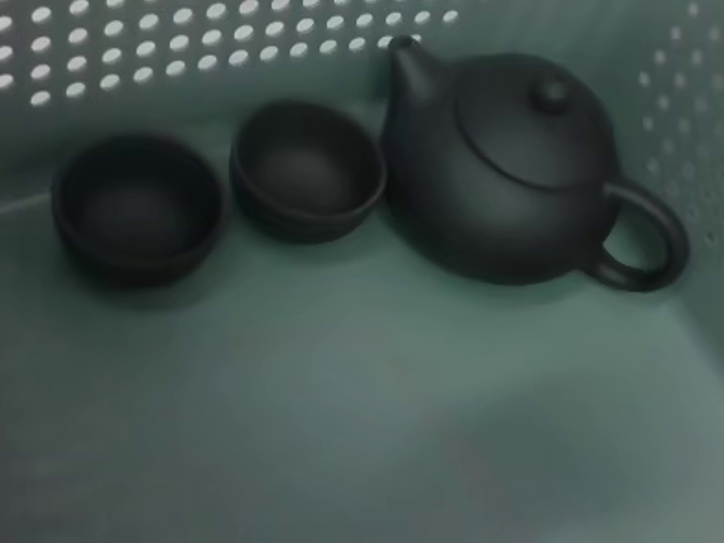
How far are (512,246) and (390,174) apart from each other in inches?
1.79

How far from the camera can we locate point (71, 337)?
0.316 meters

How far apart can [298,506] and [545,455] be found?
0.078 meters

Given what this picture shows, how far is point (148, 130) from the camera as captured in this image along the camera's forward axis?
33.6 cm

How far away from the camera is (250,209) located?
34.0cm

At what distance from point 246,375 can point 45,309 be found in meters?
0.059

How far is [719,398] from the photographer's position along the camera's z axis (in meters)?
0.361

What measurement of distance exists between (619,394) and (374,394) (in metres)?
0.081

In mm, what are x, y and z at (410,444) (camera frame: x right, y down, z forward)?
(14, 50, 324)

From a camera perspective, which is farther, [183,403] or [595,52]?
[595,52]

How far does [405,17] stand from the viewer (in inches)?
14.07

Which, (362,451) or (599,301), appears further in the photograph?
(599,301)

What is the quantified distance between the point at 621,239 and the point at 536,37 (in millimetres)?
74

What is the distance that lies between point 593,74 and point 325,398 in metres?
0.146

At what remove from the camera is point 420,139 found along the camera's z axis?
1.116ft

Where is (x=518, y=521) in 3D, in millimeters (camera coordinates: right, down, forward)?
(45, 71, 320)

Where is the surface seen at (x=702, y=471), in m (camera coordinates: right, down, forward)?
(0.105, 0.062, 0.344)

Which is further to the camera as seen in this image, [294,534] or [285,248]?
[285,248]

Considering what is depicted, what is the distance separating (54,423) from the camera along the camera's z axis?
11.89 inches

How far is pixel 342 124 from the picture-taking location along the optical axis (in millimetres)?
357

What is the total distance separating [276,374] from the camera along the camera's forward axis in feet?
1.068
